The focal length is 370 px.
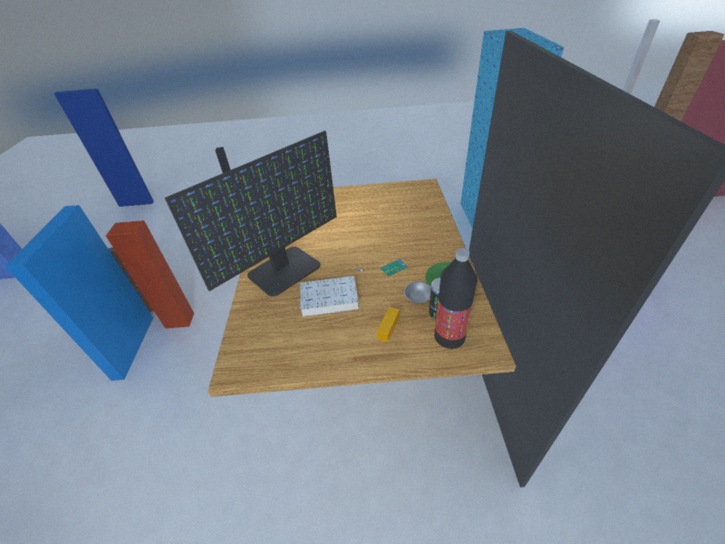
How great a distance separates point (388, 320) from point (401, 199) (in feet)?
2.35

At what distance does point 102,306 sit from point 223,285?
78.5 centimetres

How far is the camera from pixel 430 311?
112.2cm

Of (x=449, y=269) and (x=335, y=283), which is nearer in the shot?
(x=449, y=269)

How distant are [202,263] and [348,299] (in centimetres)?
43.8

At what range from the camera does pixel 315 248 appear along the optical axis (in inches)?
55.58

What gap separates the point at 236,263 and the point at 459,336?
698 mm

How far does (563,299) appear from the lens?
3.726 ft

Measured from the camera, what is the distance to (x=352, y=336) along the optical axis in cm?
109.4

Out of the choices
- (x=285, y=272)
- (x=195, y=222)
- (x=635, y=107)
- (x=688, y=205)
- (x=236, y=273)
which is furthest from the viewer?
(x=285, y=272)

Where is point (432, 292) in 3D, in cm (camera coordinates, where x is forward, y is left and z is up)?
(106.1, -19.9, -5.8)

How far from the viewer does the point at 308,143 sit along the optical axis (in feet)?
3.77

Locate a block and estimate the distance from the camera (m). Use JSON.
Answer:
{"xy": [388, 324], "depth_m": 1.076}

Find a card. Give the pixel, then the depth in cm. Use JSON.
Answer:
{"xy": [393, 267], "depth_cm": 130.5}

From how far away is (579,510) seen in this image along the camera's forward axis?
1.53 metres

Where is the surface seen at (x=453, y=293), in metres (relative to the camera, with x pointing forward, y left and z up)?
(0.900, -0.219, -0.051)

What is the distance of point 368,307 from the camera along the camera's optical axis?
1.17m

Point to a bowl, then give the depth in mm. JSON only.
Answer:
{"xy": [418, 292], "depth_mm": 1206}

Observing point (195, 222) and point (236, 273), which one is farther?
point (236, 273)

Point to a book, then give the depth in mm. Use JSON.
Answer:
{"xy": [328, 296], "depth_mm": 1178}

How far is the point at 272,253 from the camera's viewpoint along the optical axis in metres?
1.25
